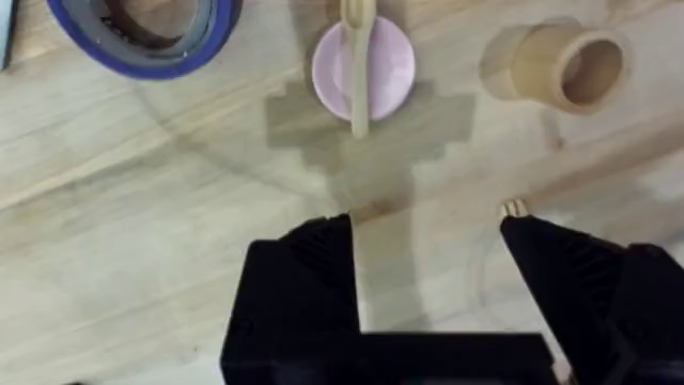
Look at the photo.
[request] I'd like to know which is nearer the camera: the dark blue tub at [144, 33] or the counter at [139, 247].
[reply] dark blue tub
[request] camera to the spoon at [357, 65] distance pls
(Unit: inches) Number only.
[reply] 11.6
[request] Is the camera more than 20 in away from the pink plate at [386, 66]?
[reply] No.
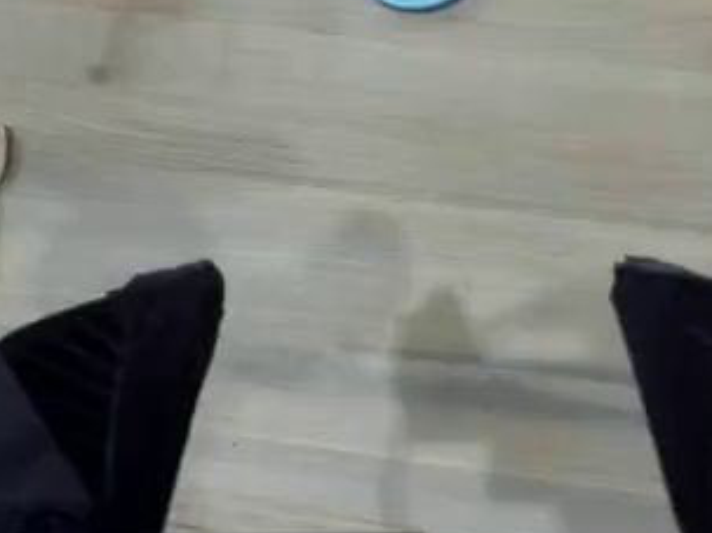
[request] camera to the spot at [381, 386] distance pls
(Unit: inches) Number only.
[reply] 19.1
[request] Is the camera more than 10 in away from the spot at [605, 336]?
[reply] Yes.
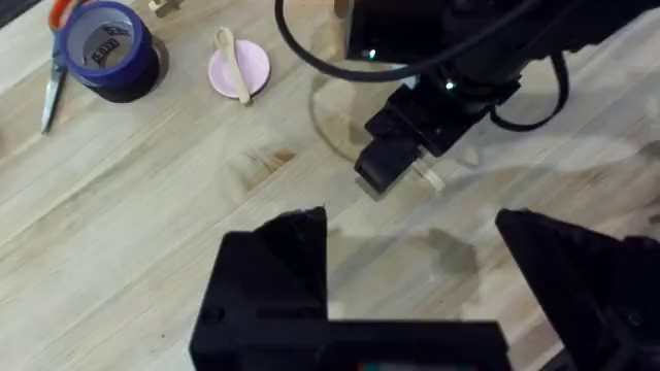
[request] camera to the small wooden spoon at [235, 64] distance pls
(Unit: inches) Number only.
[reply] 18.9
[request] Is the camera more than 7.8 in away from the blue tape roll at [103, 47]?
[reply] Yes.
